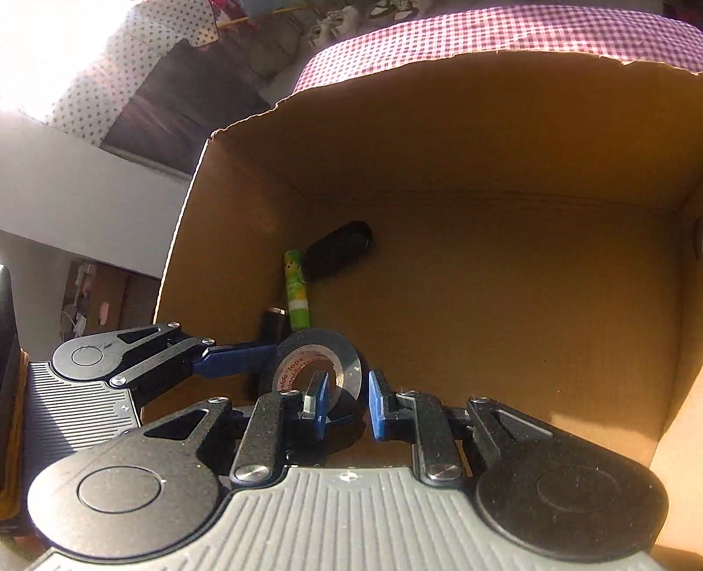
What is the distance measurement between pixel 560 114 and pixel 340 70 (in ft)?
0.948

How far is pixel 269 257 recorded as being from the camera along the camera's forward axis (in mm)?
249

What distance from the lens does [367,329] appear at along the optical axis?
0.219 metres

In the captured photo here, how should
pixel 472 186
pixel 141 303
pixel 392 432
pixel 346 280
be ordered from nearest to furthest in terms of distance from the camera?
1. pixel 392 432
2. pixel 472 186
3. pixel 346 280
4. pixel 141 303

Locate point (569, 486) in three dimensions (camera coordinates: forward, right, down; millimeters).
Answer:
(45, 42, 36)

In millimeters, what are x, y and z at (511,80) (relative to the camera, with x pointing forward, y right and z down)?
(94, 63, -84)

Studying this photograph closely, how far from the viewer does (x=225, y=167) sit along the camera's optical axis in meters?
0.202

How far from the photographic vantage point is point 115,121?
650 mm

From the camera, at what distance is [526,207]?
171 mm

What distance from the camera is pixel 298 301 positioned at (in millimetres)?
244

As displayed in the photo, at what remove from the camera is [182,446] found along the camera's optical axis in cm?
6.2

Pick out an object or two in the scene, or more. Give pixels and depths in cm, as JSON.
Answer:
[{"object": "box", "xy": [483, 131], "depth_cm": 13.2}, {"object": "tape roll", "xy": [303, 340], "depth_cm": 15.9}]

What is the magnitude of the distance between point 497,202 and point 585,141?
77 millimetres

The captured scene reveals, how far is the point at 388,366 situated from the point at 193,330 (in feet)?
0.432

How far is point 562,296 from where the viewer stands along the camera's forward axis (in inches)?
6.08

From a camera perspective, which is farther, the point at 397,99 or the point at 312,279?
the point at 312,279

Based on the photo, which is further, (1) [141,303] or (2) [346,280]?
(1) [141,303]

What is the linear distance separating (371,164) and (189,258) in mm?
130
